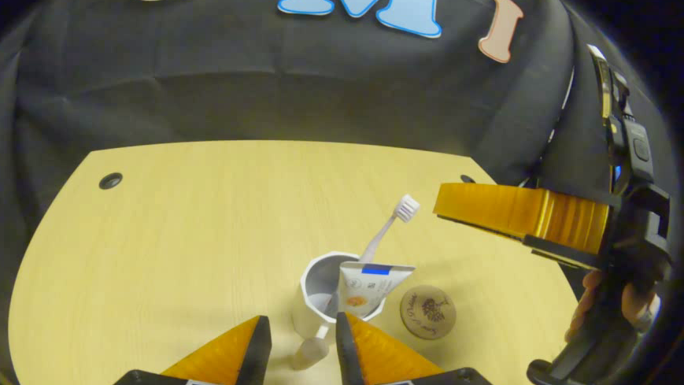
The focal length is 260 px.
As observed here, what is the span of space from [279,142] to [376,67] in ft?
1.114

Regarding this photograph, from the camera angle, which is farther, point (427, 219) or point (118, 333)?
point (427, 219)

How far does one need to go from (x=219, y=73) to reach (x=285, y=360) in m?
0.645

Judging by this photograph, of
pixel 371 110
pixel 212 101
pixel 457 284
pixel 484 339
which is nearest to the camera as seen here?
pixel 484 339

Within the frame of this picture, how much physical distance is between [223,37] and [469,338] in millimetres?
807

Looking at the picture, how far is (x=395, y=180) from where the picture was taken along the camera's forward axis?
0.569 m

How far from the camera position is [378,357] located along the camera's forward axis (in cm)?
9.1

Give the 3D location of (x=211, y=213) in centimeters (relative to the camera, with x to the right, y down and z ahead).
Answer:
(-20.4, 3.5, 35.1)

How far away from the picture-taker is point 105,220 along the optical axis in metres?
0.269

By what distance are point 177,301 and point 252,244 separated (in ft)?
0.456

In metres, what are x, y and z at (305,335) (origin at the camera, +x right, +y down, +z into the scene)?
(-0.033, 0.170, 0.220)

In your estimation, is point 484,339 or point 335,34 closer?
point 484,339

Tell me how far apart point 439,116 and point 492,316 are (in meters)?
0.623

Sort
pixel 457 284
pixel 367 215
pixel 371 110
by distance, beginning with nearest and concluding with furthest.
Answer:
pixel 457 284 → pixel 367 215 → pixel 371 110

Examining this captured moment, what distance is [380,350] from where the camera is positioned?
0.098m

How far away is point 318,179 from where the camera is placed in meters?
0.500

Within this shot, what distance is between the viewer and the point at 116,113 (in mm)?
435

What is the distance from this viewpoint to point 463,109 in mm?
688

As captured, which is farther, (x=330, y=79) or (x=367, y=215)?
(x=330, y=79)

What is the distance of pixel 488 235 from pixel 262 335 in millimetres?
516

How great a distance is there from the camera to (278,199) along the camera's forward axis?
419 millimetres

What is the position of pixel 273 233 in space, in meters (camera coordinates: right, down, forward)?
(-0.100, 0.068, 0.351)

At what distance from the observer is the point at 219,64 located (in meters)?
0.471
